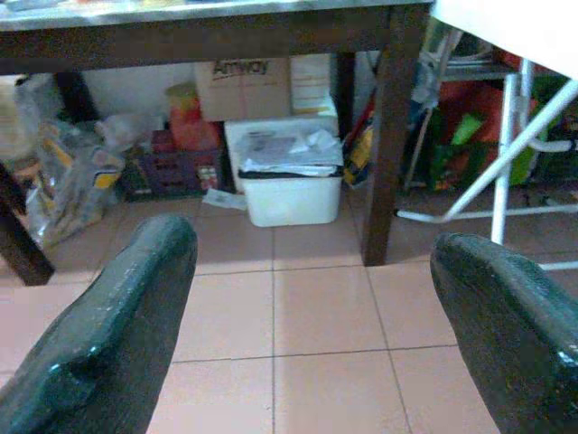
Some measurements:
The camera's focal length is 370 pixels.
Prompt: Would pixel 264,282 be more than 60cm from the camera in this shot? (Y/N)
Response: Y.

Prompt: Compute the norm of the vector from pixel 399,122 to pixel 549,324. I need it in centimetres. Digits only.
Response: 79.8

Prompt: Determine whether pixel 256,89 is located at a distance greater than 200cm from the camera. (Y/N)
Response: N.

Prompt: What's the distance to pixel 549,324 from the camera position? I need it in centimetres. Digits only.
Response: 6.0

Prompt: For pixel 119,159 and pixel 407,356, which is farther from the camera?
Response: pixel 119,159

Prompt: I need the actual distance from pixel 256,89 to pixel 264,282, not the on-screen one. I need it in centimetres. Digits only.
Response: 61.4

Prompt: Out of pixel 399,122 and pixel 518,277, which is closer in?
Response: pixel 518,277

